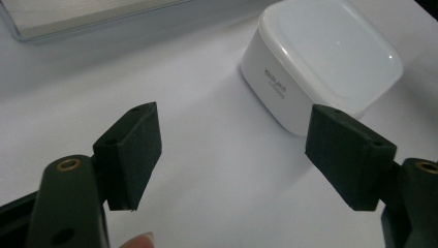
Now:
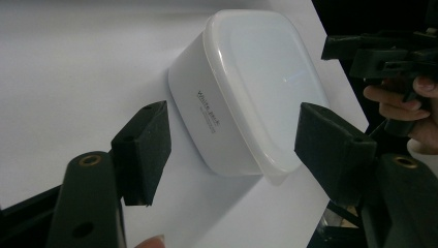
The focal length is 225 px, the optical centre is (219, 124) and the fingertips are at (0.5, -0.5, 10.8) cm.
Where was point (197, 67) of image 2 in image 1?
[260, 52]
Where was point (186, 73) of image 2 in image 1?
[253, 59]
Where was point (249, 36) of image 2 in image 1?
[296, 17]
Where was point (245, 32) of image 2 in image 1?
[292, 15]
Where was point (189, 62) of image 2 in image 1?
[253, 50]
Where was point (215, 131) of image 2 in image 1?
[284, 97]
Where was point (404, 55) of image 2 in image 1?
out of view
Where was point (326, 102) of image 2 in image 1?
[394, 51]
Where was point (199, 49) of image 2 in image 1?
[259, 39]
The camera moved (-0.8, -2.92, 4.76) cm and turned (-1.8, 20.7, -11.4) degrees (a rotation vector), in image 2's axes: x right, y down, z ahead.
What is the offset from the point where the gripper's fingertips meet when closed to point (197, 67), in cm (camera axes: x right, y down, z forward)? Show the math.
Same point in image 1: (260, 52)
Lens distortion: small
Without the rotation = (260, 52) rotated by (1.8, -20.7, 11.4) degrees = (193, 46)
Shift in y = 46 - 67 = -21 px
Pixels from centre = 46 - 124 = -78 px
Depth = (focal length · move down - pixels from centre · move ahead) / shift = (225 · (-2.92) - (-78) · 4.76) / (-21) = (-657 - (-371.28)) / (-21) = -285.72 / (-21) = 13.6 cm
Right of the camera = (x - centre x) · depth / focal length = (197 - 219) · 13.6 / 225 = -1.3 cm
Down from the camera = (y - centre y) · depth / focal length = (67 - 124) · 13.6 / 225 = -3.4 cm
From the fingertips = (right, down, depth) - fingertips = (-1.3, -3.4, 13.6) - (0.5, -0.5, 10.8) = (-1.8, -2.9, 2.8) cm
Between the fingers? no
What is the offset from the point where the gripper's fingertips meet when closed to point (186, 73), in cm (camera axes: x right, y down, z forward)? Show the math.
Same point in image 1: (253, 59)
Lens distortion: small
Without the rotation = (253, 59) rotated by (1.8, -20.7, 11.4) degrees = (184, 51)
Shift in y = 51 - 73 = -22 px
Pixels from centre = 51 - 124 = -73 px
Depth = (focal length · move down - pixels from centre · move ahead) / shift = (225 · (-2.92) - (-73) · 4.76) / (-22) = (-657 - (-347.48)) / (-22) = -309.52 / (-22) = 14.1 cm
Right of the camera = (x - centre x) · depth / focal length = (186 - 219) · 14.1 / 225 = -2.1 cm
Down from the camera = (y - centre y) · depth / focal length = (73 - 124) · 14.1 / 225 = -3.2 cm
From the fingertips = (right, down, depth) - fingertips = (-2.1, -3.2, 14.1) - (0.5, -0.5, 10.8) = (-2.6, -2.7, 3.3) cm
Between the fingers? no
